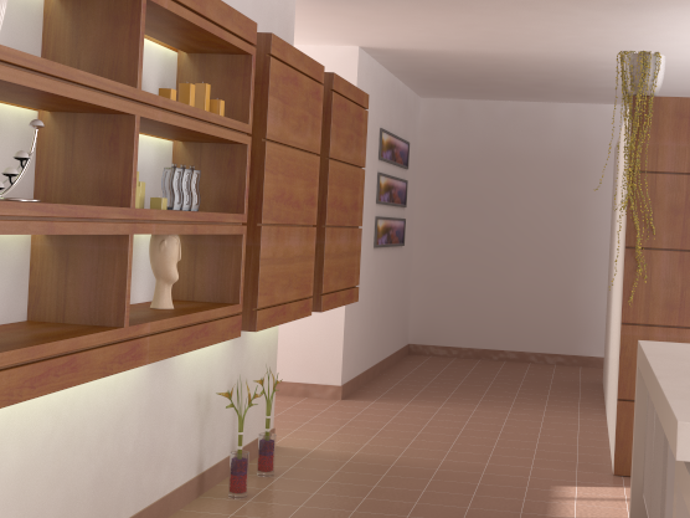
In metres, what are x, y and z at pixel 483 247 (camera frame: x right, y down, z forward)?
(1.34, -0.11, 10.57)

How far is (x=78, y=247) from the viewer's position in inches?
126

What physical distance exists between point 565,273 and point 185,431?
6288 mm

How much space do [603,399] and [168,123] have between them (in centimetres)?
577

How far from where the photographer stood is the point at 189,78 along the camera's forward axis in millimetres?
4235

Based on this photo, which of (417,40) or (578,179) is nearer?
(417,40)

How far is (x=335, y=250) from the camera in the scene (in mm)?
5746

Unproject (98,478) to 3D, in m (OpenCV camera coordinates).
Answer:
(-0.86, 0.77, 3.97)

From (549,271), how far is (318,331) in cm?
338

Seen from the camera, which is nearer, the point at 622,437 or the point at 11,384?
the point at 11,384

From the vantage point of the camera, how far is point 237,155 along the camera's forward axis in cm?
420

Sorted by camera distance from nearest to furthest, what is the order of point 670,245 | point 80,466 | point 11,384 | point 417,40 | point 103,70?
point 11,384 → point 103,70 → point 80,466 → point 670,245 → point 417,40

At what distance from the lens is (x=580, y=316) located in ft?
34.1

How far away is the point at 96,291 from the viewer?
3.20 m

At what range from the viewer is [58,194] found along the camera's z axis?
10.6 feet

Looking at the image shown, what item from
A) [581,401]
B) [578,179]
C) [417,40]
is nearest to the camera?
[417,40]

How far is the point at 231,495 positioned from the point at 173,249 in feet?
5.26

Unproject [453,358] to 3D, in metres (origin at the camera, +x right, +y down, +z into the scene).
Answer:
(1.04, 0.95, 10.55)

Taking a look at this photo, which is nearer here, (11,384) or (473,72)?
(11,384)

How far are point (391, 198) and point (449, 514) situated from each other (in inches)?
188

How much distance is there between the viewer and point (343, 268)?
234 inches

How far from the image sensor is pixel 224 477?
5331 millimetres

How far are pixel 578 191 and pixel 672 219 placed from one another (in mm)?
4759
